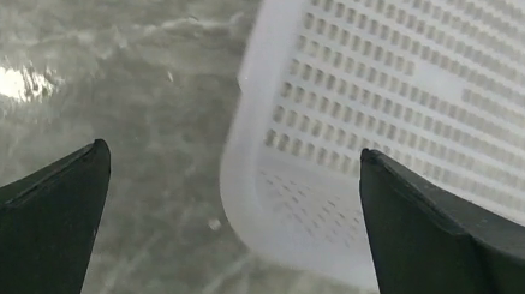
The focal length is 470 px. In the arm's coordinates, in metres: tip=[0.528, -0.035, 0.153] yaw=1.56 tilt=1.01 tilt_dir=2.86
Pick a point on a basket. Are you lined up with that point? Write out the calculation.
Basket: pixel (447, 23)
Spot straight below the gripper: (153, 145)
Gap right in the image ≈ 0.217 m
Gap up in the image ≈ 0.092 m
Image right, in the arm's axes = (cos(yaw), sin(yaw)) = (cos(1.56), sin(1.56)) = (0.011, 1.000)
Image up, in the arm's axes = (-sin(yaw), cos(yaw)) = (-1.000, 0.011)
Move = gap right · image right + gap up · image up = 0.217 · (0.011, 1.000) + 0.092 · (-1.000, 0.011) = (-0.090, 0.218) m
Goal = tip + move = (0.528, -0.035) + (-0.090, 0.218) = (0.438, 0.183) m
Distance to move = √((-0.090)² + 0.218²) = 0.236 m
Lined up (within 0.02 m)? 0.236 ≥ 0.02, so no
